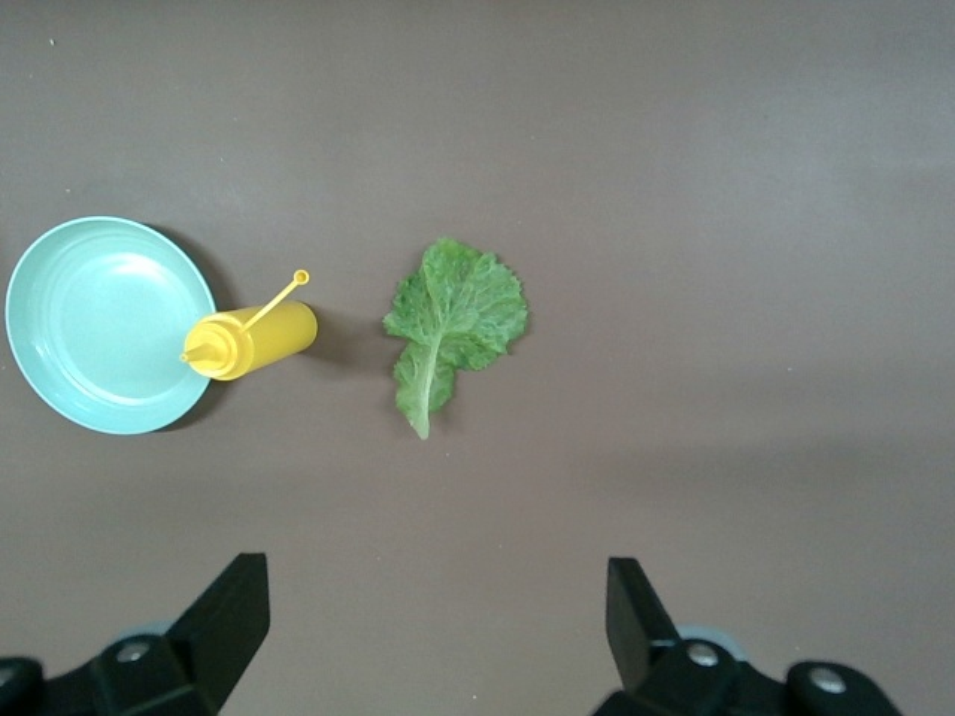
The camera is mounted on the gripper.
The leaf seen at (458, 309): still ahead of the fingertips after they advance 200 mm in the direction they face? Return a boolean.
True
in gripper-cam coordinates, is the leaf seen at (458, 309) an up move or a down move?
Up.
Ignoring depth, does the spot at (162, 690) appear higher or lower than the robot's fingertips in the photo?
Lower.
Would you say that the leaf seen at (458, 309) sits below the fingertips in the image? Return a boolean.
False.
